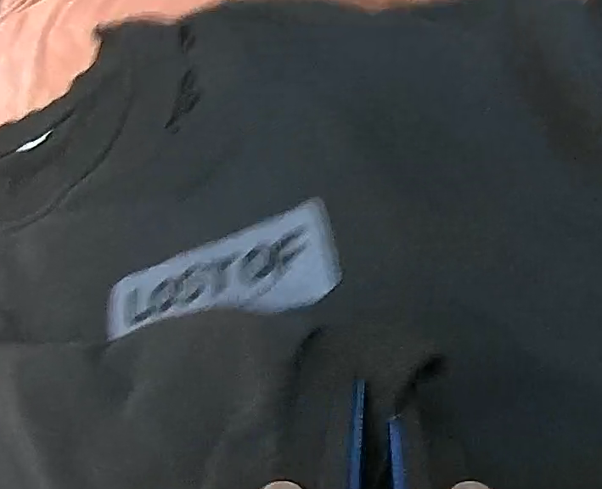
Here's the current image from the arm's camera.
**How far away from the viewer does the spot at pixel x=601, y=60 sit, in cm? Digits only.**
14.8

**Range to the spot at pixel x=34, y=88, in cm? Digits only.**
31.8

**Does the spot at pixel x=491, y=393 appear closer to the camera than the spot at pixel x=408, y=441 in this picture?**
nope

